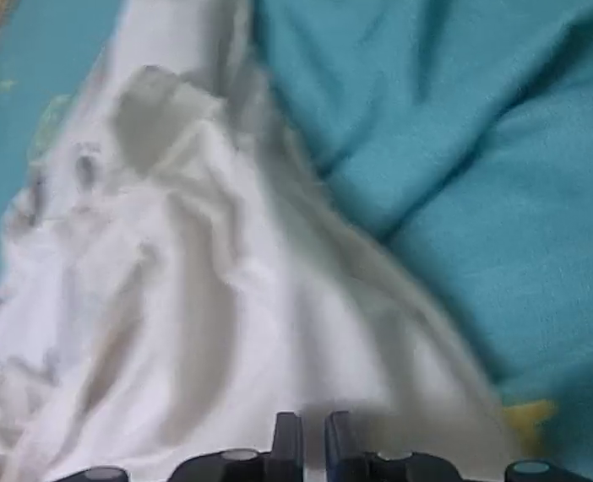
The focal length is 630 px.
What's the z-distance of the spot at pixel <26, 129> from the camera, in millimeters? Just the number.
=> 600
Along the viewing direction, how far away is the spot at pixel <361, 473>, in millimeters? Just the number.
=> 100
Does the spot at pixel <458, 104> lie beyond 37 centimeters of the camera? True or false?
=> false
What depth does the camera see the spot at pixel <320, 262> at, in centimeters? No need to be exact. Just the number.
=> 17
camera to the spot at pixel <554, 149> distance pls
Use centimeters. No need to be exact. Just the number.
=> 18
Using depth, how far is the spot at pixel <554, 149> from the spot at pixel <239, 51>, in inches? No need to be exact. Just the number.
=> 6
